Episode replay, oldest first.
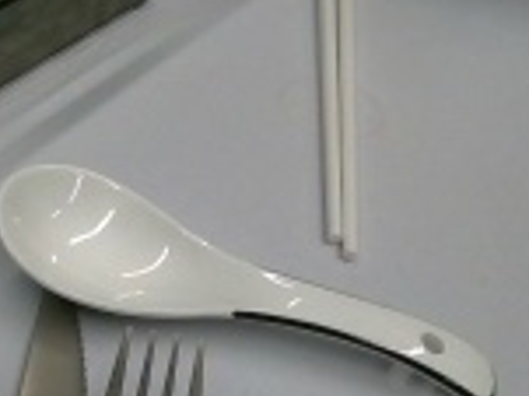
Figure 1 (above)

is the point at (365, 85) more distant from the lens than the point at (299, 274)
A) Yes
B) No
A
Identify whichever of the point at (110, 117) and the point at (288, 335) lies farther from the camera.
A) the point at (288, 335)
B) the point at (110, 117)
B
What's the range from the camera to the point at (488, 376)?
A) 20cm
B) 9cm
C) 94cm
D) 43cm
A
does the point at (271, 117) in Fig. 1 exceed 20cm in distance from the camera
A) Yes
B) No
A
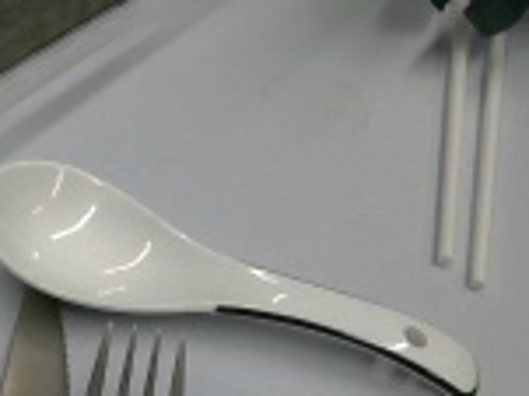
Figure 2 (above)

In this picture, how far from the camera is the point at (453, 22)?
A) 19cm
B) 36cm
B
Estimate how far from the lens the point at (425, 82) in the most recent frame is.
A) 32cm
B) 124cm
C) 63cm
A
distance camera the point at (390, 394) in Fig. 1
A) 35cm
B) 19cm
B
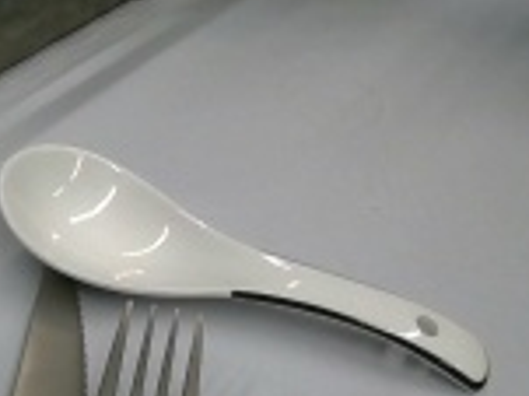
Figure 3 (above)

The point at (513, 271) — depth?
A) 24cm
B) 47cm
A
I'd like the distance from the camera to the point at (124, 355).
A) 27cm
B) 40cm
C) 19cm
C
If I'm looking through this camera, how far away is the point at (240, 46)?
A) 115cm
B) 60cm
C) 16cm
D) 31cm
D
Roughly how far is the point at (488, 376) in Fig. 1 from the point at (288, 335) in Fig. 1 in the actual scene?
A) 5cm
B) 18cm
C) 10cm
A
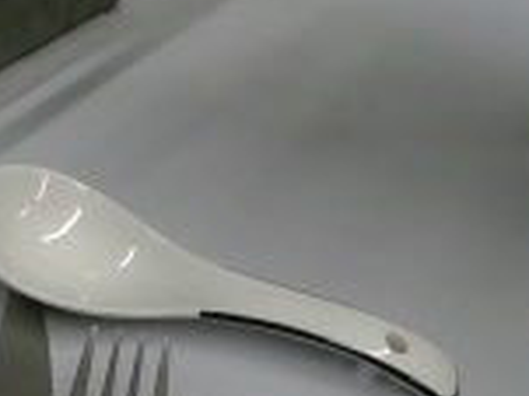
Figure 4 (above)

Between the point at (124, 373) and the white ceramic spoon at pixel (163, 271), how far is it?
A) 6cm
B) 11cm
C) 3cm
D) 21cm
C
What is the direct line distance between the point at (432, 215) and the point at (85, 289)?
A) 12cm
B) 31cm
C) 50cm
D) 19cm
A
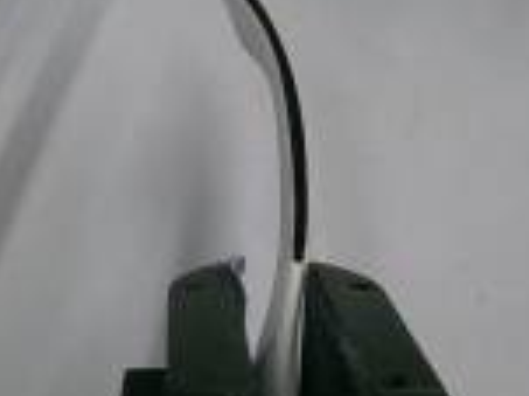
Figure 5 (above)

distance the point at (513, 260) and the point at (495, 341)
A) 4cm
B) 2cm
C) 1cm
B
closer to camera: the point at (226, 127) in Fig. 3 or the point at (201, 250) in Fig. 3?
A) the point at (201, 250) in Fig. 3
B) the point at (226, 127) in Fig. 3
A
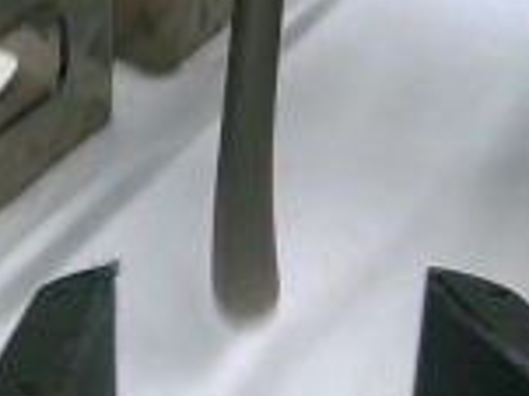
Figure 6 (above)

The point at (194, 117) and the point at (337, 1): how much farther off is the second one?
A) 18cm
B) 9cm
B
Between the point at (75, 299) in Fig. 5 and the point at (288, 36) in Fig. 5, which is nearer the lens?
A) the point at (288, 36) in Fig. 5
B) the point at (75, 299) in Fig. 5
B
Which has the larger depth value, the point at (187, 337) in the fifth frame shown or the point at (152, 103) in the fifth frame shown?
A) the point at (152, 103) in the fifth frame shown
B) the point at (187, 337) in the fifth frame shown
A
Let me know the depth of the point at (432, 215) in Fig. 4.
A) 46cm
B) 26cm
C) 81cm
B
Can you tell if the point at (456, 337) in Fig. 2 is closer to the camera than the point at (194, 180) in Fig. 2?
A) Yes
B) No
A
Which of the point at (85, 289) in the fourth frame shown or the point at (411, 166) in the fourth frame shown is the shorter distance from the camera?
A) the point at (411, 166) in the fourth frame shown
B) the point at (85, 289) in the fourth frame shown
B
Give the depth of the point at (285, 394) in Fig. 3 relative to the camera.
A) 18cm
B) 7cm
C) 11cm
A
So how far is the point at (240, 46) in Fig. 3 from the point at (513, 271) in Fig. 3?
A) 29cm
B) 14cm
B
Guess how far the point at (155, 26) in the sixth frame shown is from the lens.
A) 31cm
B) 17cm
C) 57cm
A
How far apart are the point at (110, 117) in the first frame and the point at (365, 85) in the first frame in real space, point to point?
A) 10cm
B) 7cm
A
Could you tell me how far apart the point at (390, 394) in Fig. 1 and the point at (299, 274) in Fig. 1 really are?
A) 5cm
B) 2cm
A
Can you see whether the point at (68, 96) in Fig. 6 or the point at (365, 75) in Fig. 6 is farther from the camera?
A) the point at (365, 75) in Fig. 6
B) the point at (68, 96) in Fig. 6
A
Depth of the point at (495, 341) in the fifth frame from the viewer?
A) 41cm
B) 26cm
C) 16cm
C
